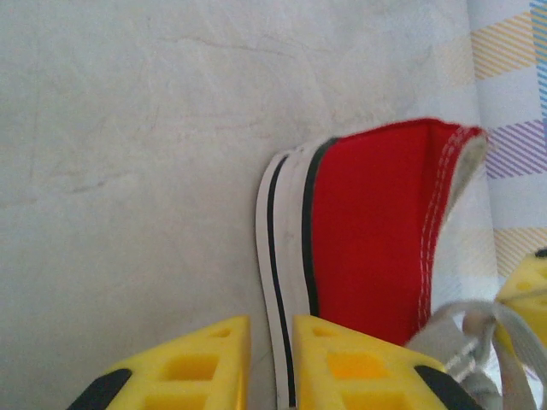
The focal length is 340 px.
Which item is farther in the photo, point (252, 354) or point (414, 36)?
point (414, 36)

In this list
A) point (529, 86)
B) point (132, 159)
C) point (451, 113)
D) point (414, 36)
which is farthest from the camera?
point (529, 86)

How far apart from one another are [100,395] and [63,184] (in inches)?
2.03

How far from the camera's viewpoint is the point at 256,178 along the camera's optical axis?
0.444ft

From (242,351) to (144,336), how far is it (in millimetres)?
38

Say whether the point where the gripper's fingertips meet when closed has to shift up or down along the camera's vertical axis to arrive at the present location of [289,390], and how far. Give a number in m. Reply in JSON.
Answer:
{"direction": "down", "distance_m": 0.036}

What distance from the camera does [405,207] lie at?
0.340 feet

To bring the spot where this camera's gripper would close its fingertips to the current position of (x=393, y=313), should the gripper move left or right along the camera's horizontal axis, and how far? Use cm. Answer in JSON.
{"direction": "right", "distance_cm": 3.7}

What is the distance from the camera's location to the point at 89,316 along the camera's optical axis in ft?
0.279

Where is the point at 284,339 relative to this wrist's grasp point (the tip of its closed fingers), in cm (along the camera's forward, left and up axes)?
(3.5, -0.5, -1.6)

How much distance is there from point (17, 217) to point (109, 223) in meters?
0.021

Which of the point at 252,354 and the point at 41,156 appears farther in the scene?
the point at 252,354

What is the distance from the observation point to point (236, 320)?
0.085 meters

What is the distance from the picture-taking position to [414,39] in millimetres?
309

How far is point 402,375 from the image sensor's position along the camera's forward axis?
0.200 ft

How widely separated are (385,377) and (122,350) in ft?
0.223

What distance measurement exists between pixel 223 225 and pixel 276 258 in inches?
0.90

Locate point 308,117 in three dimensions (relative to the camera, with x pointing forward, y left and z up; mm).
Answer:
(167, -20, 44)

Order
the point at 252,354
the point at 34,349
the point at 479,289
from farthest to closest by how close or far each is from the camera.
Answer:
the point at 479,289
the point at 252,354
the point at 34,349

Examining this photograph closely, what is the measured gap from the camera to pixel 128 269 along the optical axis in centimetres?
9.4

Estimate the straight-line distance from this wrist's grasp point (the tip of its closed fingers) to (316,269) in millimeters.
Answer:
27

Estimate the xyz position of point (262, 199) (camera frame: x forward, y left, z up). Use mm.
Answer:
(130, 2, 3)

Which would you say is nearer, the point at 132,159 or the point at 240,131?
the point at 132,159

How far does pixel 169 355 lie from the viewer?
0.070m

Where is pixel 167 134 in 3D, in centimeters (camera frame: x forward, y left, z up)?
(10.6, 3.2, 2.3)

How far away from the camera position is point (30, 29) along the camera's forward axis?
3.17 inches

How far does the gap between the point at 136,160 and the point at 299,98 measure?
92 mm
